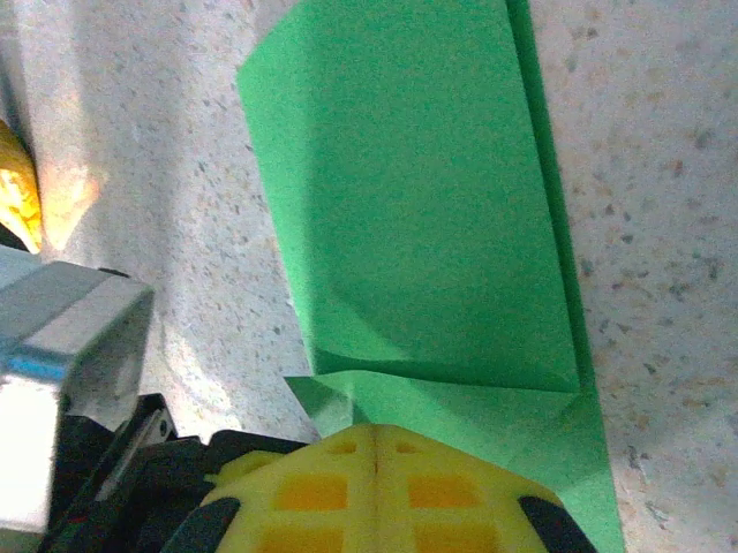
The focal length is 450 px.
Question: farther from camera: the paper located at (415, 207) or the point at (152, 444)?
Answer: the point at (152, 444)

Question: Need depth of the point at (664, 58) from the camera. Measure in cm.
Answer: 6.9 cm

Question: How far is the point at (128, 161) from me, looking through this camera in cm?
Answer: 24.4 cm

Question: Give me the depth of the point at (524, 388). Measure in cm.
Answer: 9.9 cm

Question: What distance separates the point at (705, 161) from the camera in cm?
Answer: 6.8 cm

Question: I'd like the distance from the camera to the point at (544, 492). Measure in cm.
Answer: 6.4 cm

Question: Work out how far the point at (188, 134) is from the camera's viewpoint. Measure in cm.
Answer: 18.7 cm

